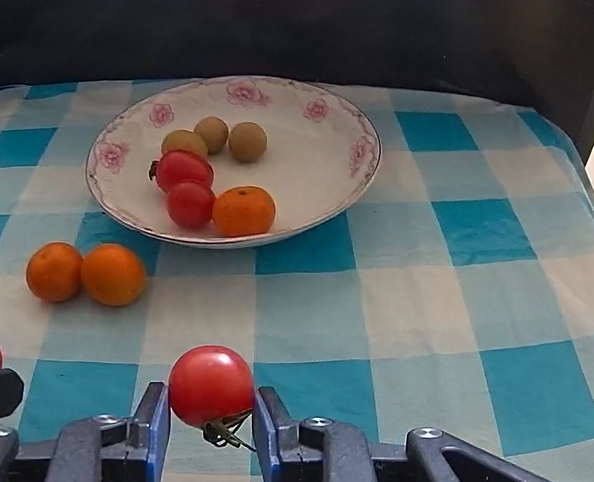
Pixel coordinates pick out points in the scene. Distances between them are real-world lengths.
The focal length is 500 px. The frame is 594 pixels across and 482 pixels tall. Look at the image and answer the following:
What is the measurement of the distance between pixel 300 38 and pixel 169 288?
0.245 m

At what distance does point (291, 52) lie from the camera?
1.320 ft

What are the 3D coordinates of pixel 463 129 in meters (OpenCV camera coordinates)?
(0.133, -0.088, 0.376)

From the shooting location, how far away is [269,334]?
0.242m

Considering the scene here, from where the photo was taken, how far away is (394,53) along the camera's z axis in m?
0.395

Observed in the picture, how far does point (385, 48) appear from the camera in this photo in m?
0.392

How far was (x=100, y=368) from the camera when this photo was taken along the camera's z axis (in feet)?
0.739

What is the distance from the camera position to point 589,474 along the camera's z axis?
181mm

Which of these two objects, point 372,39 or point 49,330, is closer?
point 49,330

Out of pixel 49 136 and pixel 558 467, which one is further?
pixel 49 136

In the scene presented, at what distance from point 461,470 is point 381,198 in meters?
0.245

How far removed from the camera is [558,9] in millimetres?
342

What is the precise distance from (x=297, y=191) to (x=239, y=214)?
60mm

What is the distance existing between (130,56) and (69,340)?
284 millimetres

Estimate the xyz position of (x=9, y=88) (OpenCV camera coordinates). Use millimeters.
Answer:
(-282, -161, 432)

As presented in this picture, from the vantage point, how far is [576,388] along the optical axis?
214 millimetres

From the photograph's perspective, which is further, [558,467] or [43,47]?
[43,47]

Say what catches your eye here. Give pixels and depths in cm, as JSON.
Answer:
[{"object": "small red tomato", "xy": [212, 385], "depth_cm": 13.3}, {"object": "dark raised back wall", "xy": [271, 8], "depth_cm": 37.5}]
